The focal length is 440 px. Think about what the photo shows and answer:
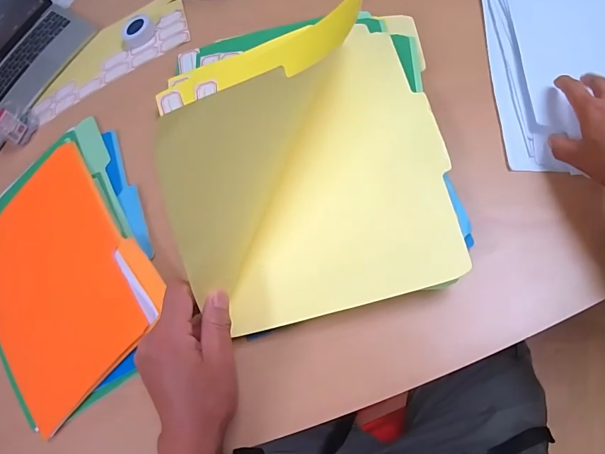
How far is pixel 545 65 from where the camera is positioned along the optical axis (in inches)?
16.78

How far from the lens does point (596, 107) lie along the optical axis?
12.83 inches

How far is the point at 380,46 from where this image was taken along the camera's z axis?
1.477ft

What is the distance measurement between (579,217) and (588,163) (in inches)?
3.22

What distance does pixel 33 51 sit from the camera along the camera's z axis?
2.053ft

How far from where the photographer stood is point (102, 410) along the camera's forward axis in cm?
39.4

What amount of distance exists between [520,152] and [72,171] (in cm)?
52.5

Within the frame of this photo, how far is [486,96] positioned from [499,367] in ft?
1.194

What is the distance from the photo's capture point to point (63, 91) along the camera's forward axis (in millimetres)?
576

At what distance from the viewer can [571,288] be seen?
367 mm

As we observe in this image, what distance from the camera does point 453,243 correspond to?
0.357 m

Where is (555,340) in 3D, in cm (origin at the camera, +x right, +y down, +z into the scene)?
(69.2, 30.6, 102.1)

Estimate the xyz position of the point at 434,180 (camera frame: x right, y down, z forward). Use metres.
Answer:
(0.116, -0.043, 0.376)

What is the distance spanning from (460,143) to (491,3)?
0.767 ft

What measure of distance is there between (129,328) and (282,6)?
0.441 metres

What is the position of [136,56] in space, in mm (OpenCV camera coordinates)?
(-246, -247, 564)

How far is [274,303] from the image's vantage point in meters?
0.381
